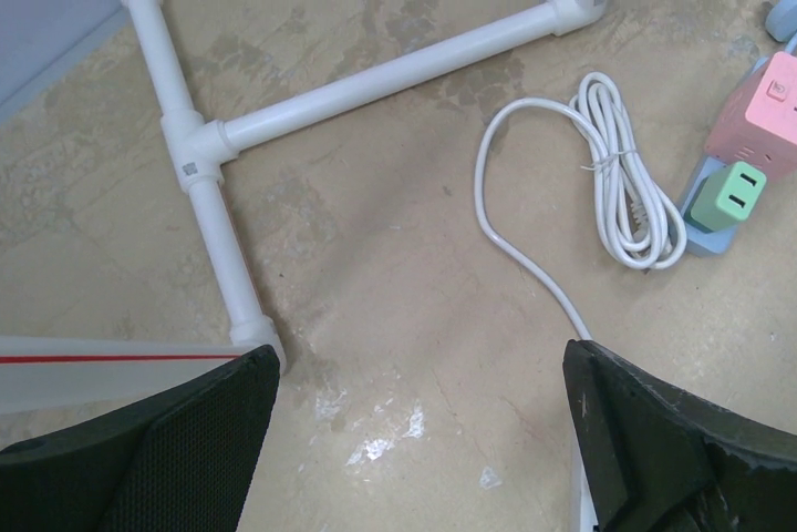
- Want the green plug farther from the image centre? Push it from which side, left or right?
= left
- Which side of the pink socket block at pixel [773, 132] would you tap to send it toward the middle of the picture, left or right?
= right
